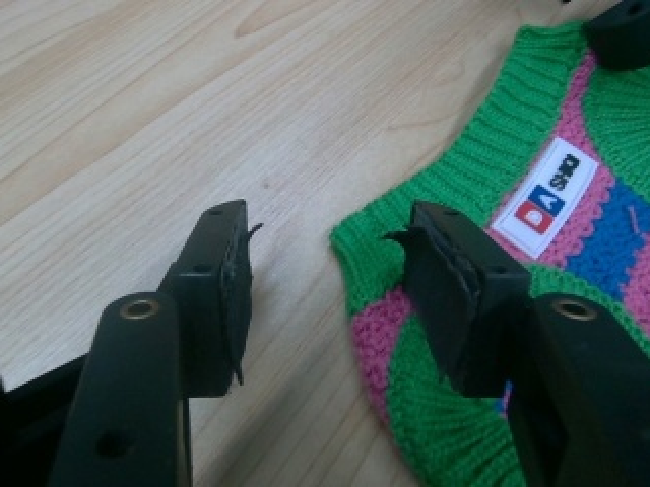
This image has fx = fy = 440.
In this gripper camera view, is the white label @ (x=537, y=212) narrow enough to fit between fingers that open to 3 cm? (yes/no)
Yes
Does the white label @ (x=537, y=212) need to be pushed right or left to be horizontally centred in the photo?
Left
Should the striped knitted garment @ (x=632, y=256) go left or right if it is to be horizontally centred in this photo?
Left
